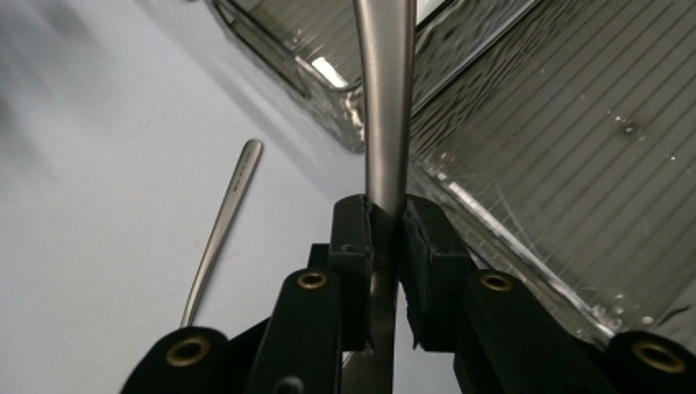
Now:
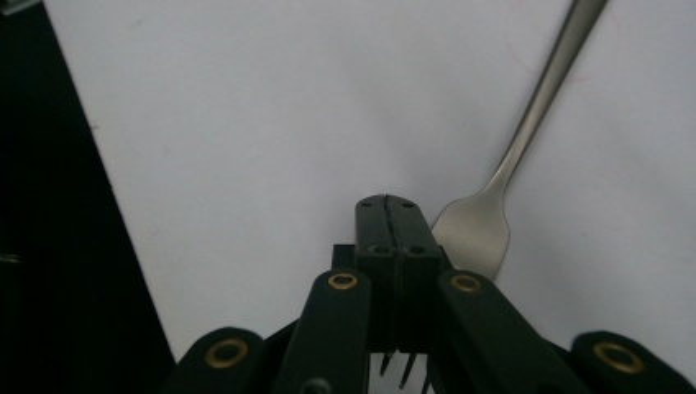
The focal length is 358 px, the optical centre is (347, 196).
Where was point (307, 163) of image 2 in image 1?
[94, 339]
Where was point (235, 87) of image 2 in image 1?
[51, 301]
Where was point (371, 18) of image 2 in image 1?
[122, 240]
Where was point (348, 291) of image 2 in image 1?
on the gripper
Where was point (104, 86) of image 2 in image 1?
out of view
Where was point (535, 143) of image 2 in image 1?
[208, 298]
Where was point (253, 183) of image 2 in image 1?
[66, 358]
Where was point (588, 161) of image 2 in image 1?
[234, 302]
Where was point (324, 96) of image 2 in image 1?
[100, 295]
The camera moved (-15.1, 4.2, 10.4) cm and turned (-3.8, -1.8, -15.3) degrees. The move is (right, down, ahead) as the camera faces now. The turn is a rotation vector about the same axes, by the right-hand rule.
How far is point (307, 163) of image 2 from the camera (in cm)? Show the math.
Same point in image 1: (94, 339)
Lens distortion: small
Corrected for the turn = (94, 339) rotated by (3.8, 1.8, 15.3) degrees = (90, 243)
Shift in x = 90 − 307 = -217 px
Pixels from centre = 90 − 347 = -257 px
Depth = (focal length × move right − pixels from centre × move ahead) / shift = (358 × (-15.1) − (-257) × 10.4) / (-217) = (-5405.8 − (-2672.8)) / (-217) = -2733 / (-217) = 12.6 cm
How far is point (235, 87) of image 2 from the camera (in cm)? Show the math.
Same point in image 1: (51, 301)
Lens distortion: small
Corrected for the turn = (51, 301) rotated by (3.8, 1.8, 15.3) degrees = (59, 197)
Shift in x = 59 − 235 = -176 px
Pixels from centre = 59 − 347 = -288 px
Depth = (focal length × move right − pixels from centre × move ahead) / shift = (358 × (-15.1) − (-288) × 10.4) / (-176) = (-5405.8 − (-2995.2)) / (-176) = -2410.6 / (-176) = 13.7 cm
